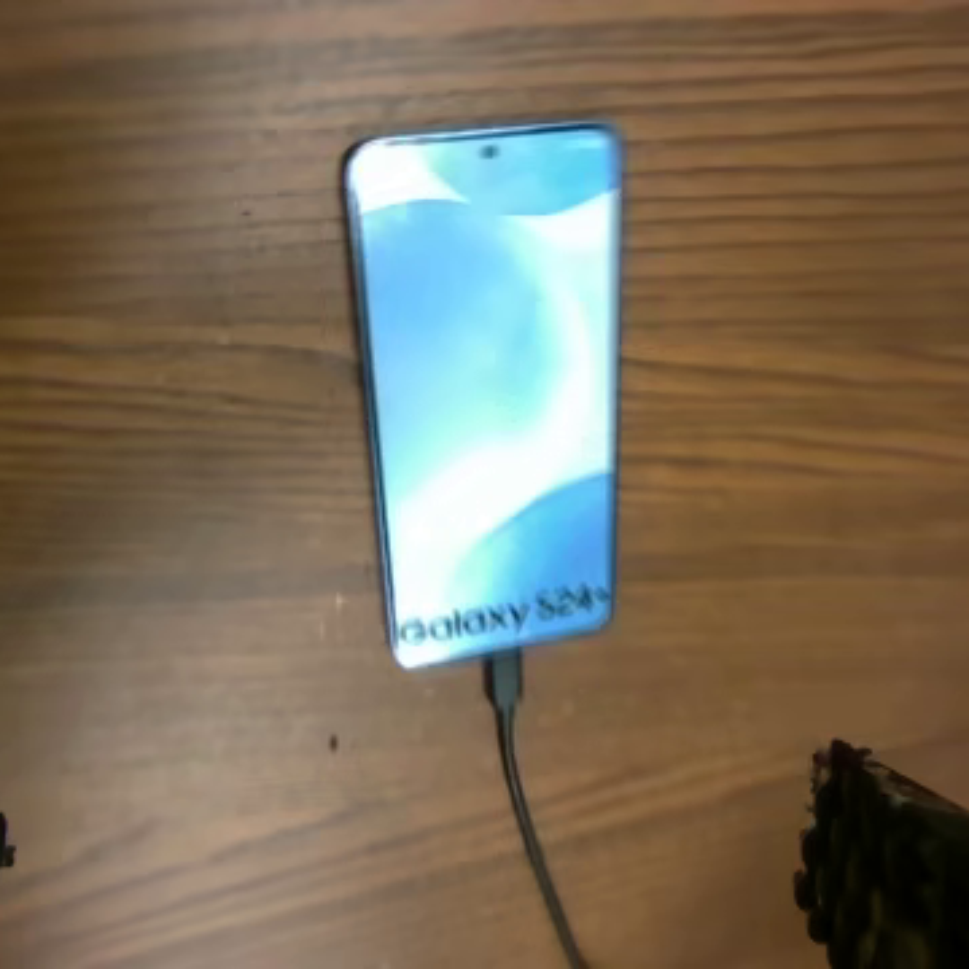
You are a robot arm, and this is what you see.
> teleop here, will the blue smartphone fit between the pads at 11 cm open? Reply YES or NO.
YES.
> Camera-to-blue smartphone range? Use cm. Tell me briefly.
Roughly 23.8 cm.
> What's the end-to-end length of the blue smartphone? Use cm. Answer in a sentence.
My estimate is 15.6 cm.
